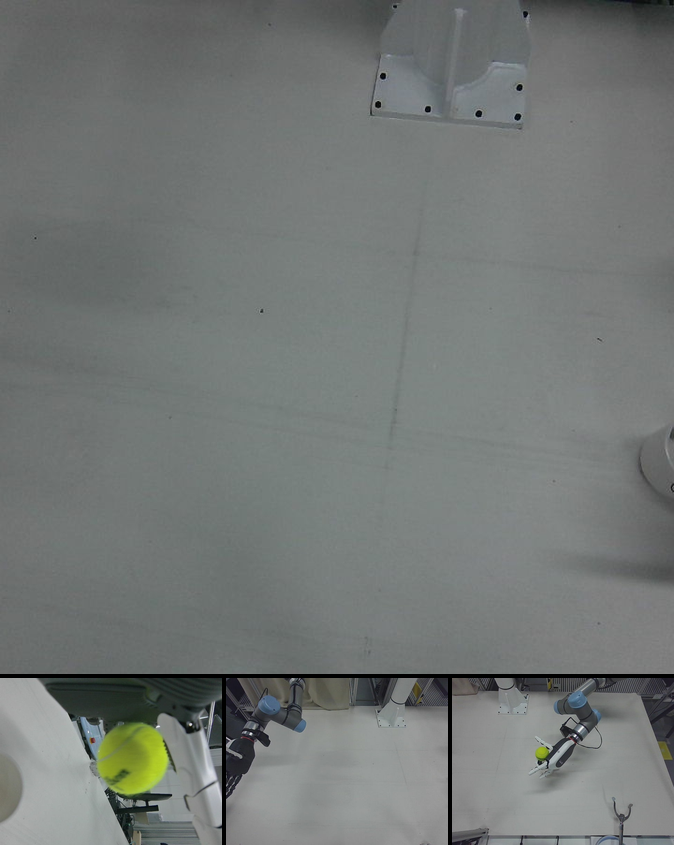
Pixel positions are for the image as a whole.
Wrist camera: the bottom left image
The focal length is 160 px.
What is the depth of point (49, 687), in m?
0.092
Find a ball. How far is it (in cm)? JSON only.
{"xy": [131, 758], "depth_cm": 18.4}
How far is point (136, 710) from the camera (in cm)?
10.5
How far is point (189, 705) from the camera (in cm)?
7.9
